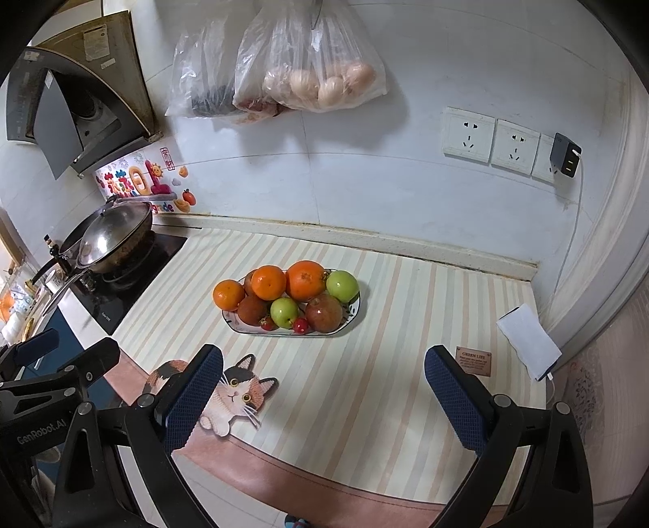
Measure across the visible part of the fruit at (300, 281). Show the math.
Real span ≈ 7.0 cm
Endpoints: (286, 281), (325, 281)
Apparent span = 325 - 286 = 39 px
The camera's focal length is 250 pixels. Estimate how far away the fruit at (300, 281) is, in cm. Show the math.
Distance = focal length × real span / apparent span = 250 × 7.0 / 39 = 44.9 cm
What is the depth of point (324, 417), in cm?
34.6
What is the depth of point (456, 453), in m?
0.27
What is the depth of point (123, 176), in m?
0.73
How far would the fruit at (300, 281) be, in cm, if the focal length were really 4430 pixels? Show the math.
Distance = focal length × real span / apparent span = 4430 × 7.0 / 39 = 795.1 cm
